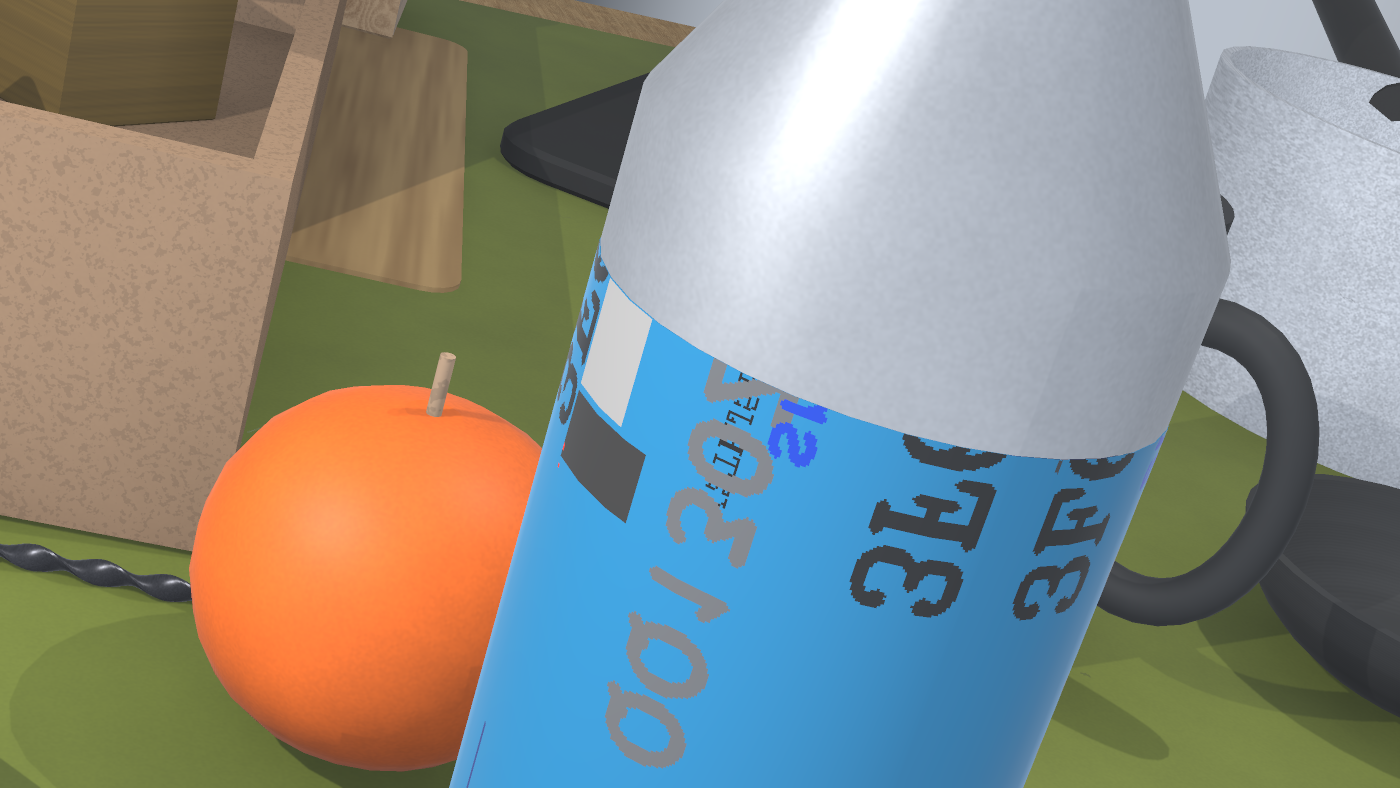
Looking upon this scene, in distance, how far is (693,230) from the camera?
0.209 metres

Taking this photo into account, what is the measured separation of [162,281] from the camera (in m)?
0.350

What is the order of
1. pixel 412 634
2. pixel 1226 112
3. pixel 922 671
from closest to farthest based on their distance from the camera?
pixel 922 671 → pixel 412 634 → pixel 1226 112

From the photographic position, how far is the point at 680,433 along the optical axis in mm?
213

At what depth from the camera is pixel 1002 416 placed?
0.205m

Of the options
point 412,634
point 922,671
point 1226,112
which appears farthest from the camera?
point 1226,112

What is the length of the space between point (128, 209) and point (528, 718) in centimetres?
15.1

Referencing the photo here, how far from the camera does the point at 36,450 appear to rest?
0.360 metres

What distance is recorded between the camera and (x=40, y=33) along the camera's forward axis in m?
0.545

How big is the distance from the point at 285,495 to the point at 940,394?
0.132 metres

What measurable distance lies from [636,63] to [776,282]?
64.0cm

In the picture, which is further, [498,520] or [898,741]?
[498,520]

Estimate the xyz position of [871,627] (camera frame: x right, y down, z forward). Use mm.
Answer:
(18, 25, 213)

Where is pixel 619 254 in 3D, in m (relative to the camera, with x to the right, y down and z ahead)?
(-0.009, -0.015, 0.221)

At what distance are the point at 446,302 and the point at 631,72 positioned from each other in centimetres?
30.9

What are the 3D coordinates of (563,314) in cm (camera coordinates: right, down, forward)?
(-3.7, -2.2, 54.1)

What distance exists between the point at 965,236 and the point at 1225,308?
20.7 centimetres

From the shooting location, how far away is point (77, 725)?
0.316 meters

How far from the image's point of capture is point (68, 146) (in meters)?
0.338

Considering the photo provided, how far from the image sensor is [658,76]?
0.223 m

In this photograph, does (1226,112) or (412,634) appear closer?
(412,634)

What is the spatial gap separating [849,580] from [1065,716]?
8.42 inches
